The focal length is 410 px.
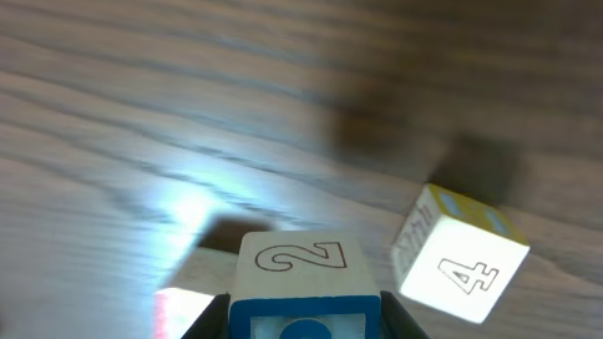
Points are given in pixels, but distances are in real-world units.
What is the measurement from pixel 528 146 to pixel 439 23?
0.053 metres

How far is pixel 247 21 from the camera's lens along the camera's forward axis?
13.7 cm

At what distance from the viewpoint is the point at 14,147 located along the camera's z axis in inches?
6.30

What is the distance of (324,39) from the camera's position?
0.447ft

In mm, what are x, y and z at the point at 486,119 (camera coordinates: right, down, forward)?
(63, -17, 138)

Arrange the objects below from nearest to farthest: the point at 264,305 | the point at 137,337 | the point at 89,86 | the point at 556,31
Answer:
1. the point at 264,305
2. the point at 556,31
3. the point at 89,86
4. the point at 137,337

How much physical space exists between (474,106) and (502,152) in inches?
0.78

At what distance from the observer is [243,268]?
85 millimetres

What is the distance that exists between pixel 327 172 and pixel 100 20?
0.097 m

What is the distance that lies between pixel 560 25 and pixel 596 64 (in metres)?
0.018

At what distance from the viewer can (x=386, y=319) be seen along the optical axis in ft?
0.254

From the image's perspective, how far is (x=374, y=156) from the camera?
146mm

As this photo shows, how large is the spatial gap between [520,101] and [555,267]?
0.066 metres

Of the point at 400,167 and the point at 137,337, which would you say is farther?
the point at 137,337

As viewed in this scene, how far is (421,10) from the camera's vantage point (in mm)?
131

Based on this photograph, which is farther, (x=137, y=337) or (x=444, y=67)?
(x=137, y=337)

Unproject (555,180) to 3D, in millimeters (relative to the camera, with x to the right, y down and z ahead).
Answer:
(89, 4, 142)

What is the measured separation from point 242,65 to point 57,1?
69 millimetres

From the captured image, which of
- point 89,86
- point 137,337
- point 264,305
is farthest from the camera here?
point 137,337

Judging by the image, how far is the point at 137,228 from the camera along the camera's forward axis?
0.165 metres

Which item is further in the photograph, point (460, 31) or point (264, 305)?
point (460, 31)

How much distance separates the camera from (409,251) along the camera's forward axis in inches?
5.27

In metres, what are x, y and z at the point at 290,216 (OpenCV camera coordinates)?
(-0.004, 0.018, 0.156)
